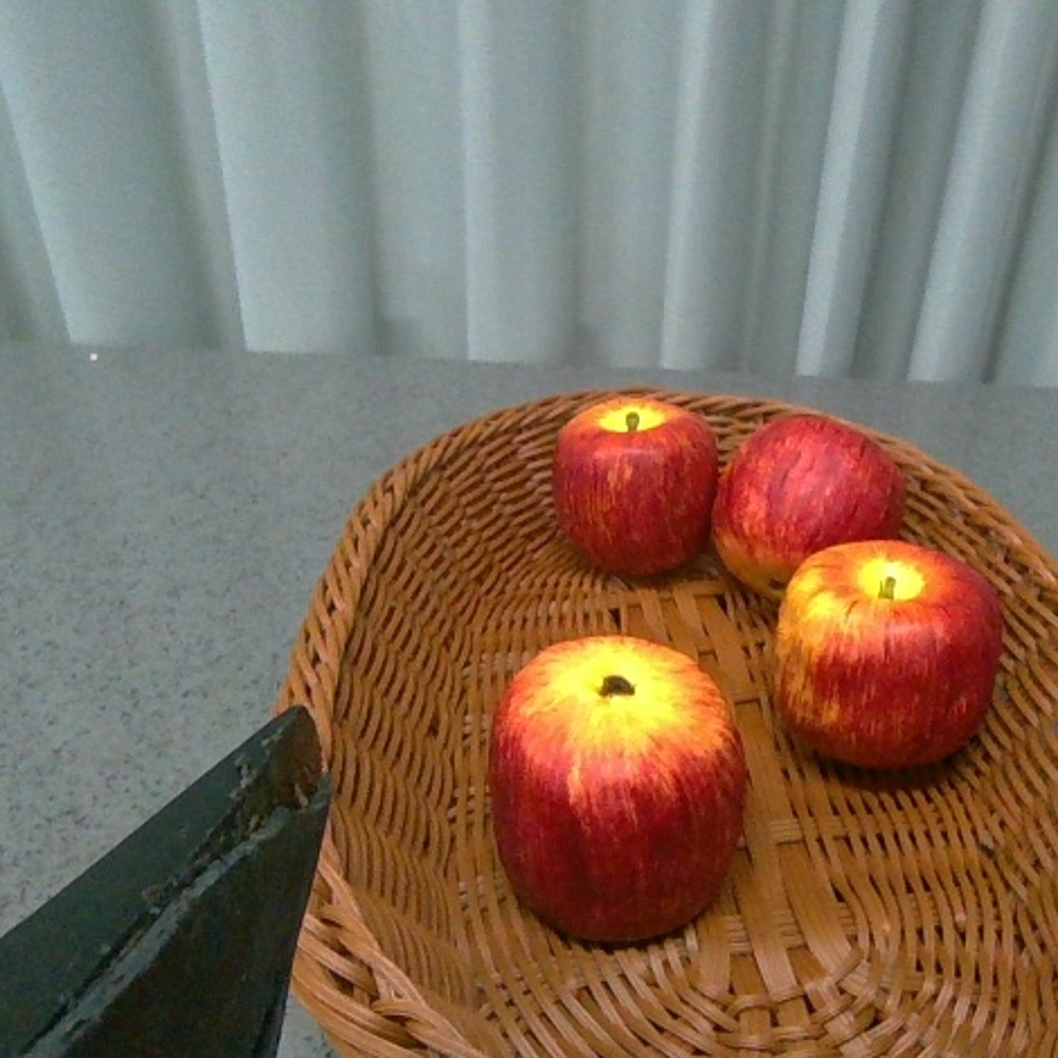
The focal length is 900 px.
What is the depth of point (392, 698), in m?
0.275
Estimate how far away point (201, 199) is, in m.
0.653
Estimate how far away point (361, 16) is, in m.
0.588
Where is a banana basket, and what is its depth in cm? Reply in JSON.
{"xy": [903, 912], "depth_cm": 24.4}
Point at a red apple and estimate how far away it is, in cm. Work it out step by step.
Location: (617, 764)
Edges: (617, 638), (617, 942)
Span in pixels = 942 - 638 = 304 px
Physical span ≈ 7.7 cm
Depth = focal length · physical span / span in pixels = 900 · 7.7 / 304 = 22.8 cm
